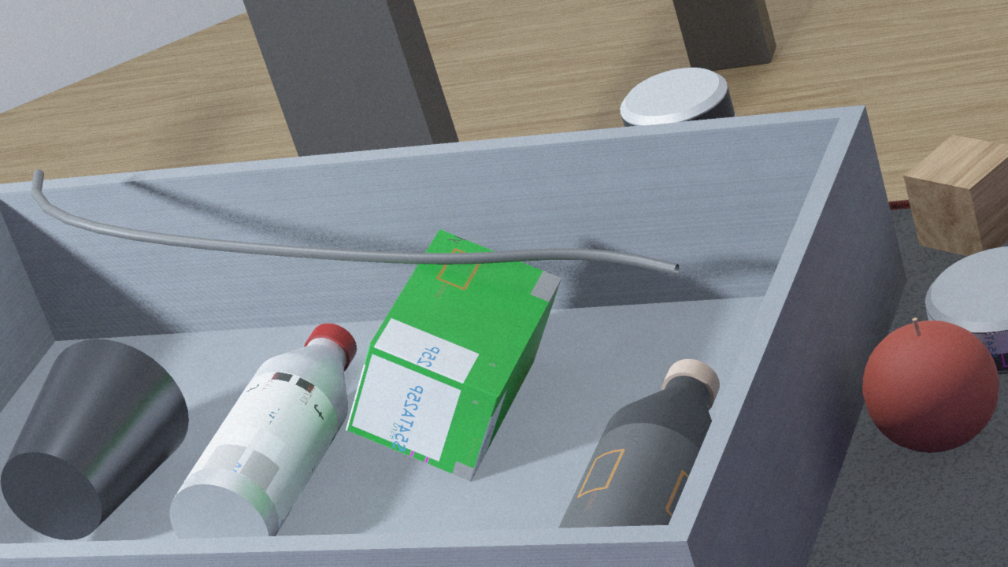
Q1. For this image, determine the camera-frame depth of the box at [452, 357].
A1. Around 5.0 feet.

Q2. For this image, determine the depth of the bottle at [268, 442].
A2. Around 5.1 feet.

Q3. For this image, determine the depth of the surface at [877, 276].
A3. Around 5.1 feet.

